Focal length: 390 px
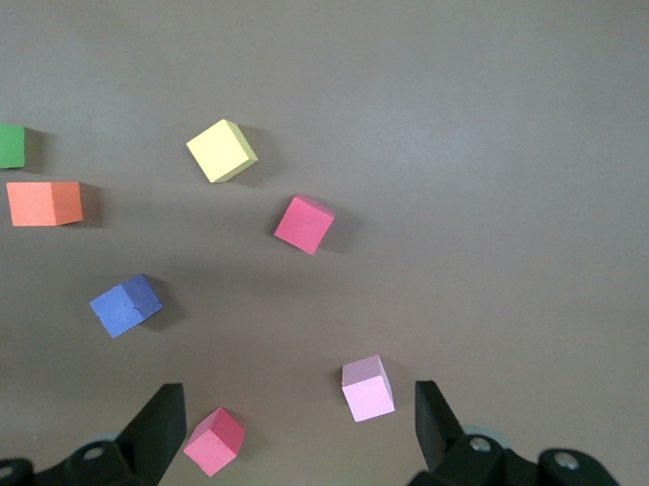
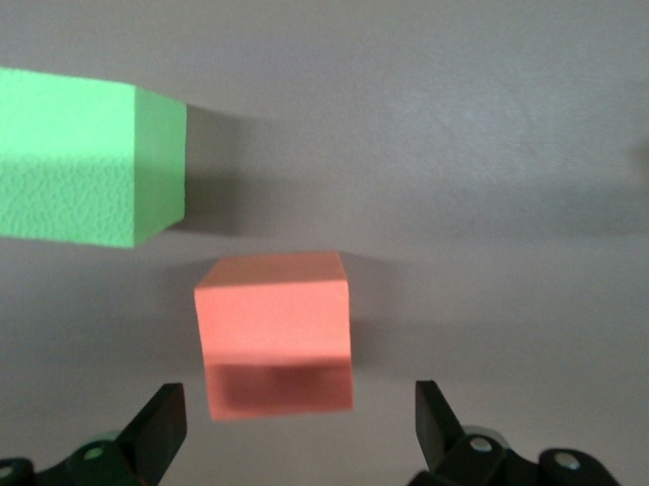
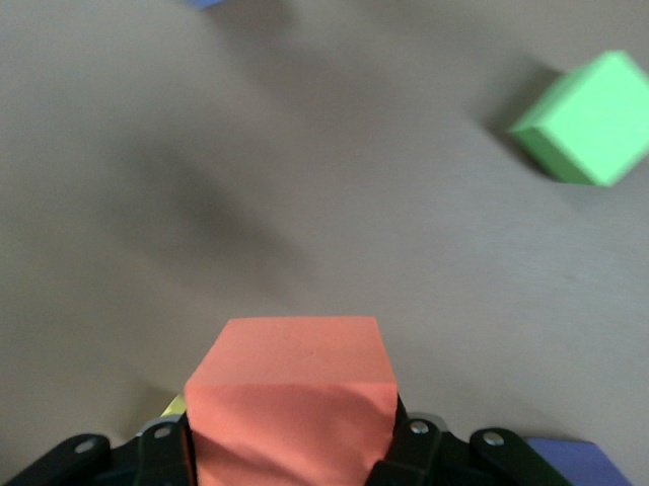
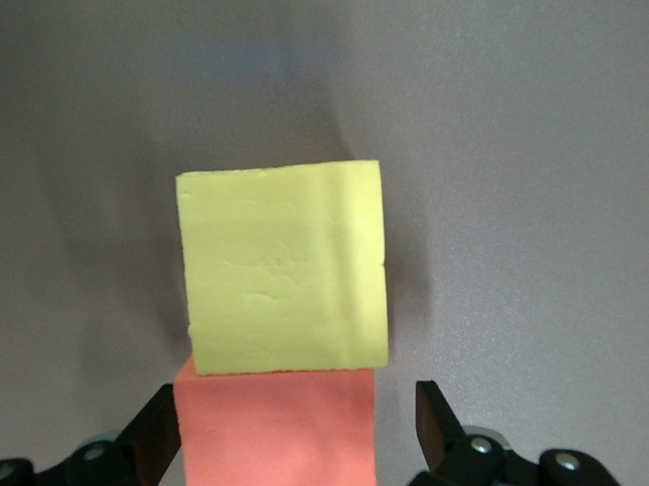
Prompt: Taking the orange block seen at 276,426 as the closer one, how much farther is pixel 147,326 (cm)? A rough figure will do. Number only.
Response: 6

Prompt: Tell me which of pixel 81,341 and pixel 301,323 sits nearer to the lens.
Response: pixel 301,323

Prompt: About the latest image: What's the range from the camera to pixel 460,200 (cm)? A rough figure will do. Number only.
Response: 17

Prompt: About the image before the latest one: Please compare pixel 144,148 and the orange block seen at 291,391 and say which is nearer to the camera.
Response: orange block seen at 291,391

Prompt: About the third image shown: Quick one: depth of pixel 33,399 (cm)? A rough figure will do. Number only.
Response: 38

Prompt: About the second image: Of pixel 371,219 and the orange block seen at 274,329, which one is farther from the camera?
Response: pixel 371,219

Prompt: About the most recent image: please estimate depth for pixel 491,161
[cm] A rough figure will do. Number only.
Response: 16

